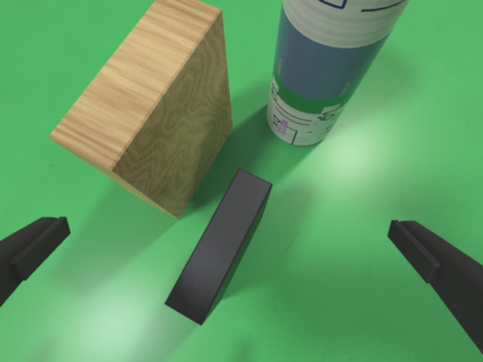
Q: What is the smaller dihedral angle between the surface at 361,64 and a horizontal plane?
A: 90 deg
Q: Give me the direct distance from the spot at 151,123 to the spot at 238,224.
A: 2.1 inches
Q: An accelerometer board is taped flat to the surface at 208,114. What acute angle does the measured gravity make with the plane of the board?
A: 0 deg
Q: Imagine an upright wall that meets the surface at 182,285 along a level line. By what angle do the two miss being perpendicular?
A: 0 deg
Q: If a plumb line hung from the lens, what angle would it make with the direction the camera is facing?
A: 17 deg
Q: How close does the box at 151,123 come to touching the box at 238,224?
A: 1.4 inches
